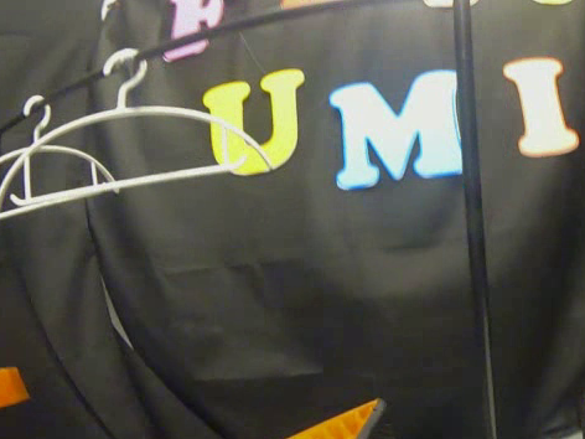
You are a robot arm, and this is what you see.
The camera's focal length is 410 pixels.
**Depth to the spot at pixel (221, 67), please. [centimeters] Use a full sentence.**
The distance from the camera to the spot at pixel (221, 67) is 107.4 cm.

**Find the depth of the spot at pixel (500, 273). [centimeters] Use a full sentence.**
Measured from the camera, the spot at pixel (500, 273) is 81.3 cm away.

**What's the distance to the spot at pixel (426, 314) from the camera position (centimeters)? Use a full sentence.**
Along the camera's viewing axis, the spot at pixel (426, 314) is 86.9 cm out.

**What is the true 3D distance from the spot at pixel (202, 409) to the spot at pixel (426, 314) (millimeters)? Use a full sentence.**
The real-world distance between the spot at pixel (202, 409) and the spot at pixel (426, 314) is approximately 836 mm.

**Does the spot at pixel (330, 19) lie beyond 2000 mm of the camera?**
No.

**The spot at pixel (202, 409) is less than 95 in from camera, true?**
Yes.

